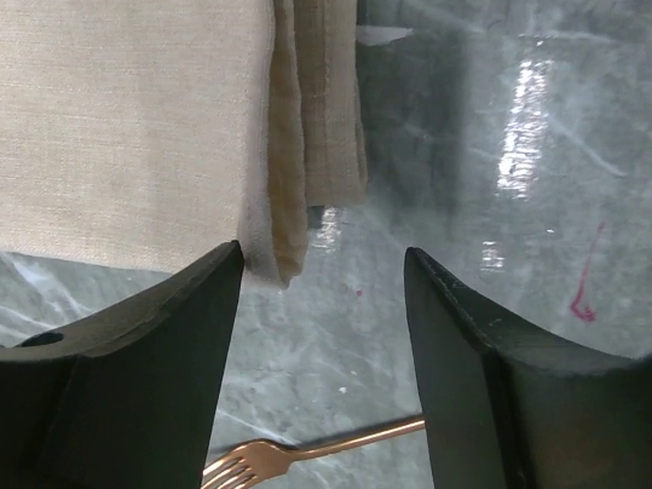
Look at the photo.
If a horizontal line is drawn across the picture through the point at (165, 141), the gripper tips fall below it.
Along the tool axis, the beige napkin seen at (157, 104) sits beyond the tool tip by 0.048m.
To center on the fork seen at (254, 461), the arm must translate left.
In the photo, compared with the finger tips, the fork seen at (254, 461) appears lower.
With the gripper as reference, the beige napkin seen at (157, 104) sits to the left.
